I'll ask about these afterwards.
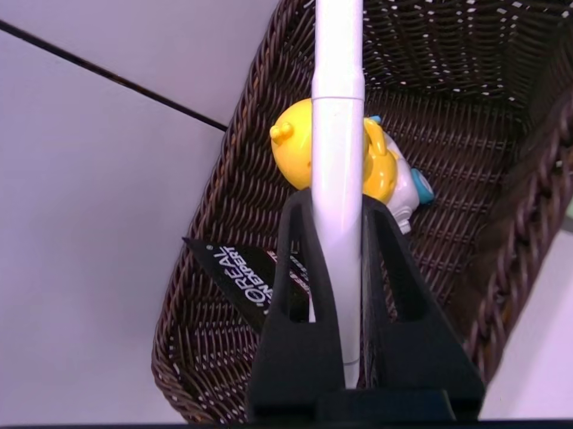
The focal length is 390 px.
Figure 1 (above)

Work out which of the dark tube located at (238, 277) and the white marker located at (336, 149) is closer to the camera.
It's the white marker.
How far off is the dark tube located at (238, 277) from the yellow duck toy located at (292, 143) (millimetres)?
Roughly 75 millimeters in a straight line.
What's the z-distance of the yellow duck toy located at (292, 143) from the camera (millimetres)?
About 198 millimeters.
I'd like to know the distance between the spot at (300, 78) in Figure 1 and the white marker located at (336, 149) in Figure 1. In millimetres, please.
155 millimeters
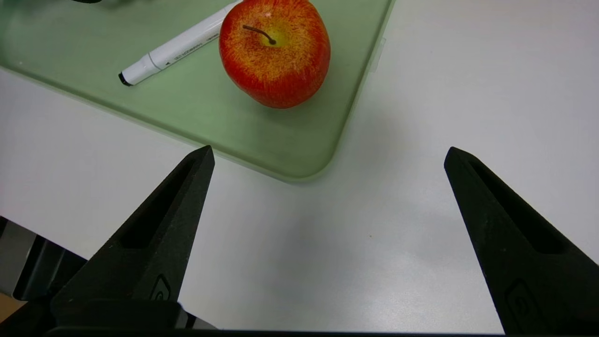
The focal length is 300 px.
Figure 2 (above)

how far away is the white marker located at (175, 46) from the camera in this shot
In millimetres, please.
The depth is 269 millimeters.
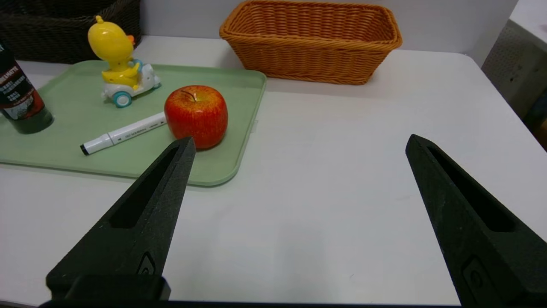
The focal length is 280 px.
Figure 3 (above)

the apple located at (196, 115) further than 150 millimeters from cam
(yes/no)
yes
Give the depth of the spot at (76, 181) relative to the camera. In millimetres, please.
Maybe 338 millimeters.
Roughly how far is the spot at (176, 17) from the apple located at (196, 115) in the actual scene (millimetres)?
They're about 423 millimeters apart.
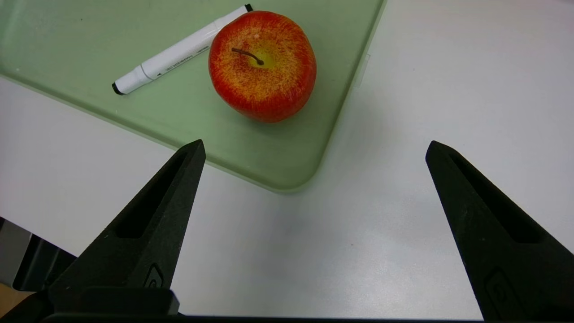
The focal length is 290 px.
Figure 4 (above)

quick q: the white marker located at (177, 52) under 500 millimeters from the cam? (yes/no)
yes
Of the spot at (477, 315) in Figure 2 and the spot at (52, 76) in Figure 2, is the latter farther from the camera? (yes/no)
yes
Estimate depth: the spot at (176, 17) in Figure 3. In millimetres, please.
Roughly 625 millimeters.
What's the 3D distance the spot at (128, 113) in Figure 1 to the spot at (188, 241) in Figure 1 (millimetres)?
I get 86 millimeters.
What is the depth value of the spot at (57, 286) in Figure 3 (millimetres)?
Depth: 58 millimeters.
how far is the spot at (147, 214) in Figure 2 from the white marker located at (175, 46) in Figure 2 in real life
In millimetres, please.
232 millimeters or so.
